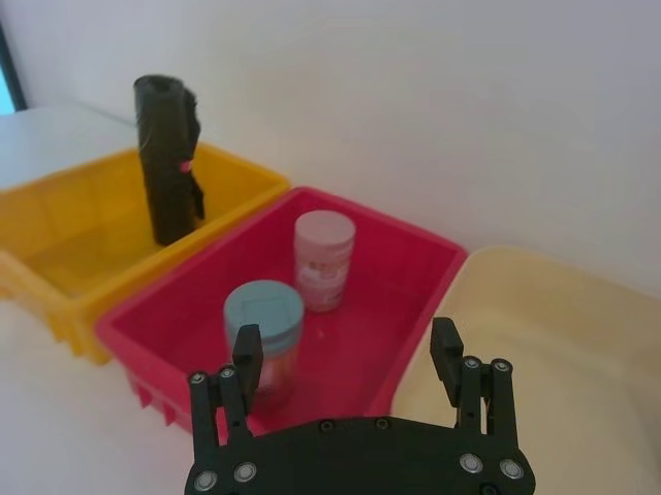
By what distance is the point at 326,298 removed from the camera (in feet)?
1.17

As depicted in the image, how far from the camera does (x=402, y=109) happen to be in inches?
16.84

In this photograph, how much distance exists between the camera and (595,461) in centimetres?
28.9

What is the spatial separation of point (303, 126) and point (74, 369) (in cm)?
34.9

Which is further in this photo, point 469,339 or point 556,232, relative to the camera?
point 556,232

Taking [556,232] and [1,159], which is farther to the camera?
[1,159]

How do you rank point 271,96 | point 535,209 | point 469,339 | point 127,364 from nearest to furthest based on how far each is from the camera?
1. point 127,364
2. point 469,339
3. point 535,209
4. point 271,96

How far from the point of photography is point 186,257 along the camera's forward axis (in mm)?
318

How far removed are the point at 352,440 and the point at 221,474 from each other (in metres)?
0.03

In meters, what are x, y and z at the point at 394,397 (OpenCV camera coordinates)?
(0.034, 0.083, 0.222)

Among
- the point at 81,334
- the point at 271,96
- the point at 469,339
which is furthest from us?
the point at 271,96

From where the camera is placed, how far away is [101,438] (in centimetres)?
26.3

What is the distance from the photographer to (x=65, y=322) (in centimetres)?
27.5

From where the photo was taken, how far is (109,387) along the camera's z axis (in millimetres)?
289

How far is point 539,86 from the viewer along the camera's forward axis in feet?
1.17

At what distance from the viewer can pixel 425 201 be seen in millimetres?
467

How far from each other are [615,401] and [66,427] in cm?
41.2

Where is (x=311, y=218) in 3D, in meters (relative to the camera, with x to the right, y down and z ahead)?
(-0.018, -0.025, 0.344)

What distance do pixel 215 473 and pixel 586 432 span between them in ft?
1.03

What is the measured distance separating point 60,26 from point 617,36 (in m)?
0.74

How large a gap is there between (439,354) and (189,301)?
21.2 cm

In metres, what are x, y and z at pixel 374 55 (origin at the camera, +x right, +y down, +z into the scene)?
(0.043, -0.197, 0.413)
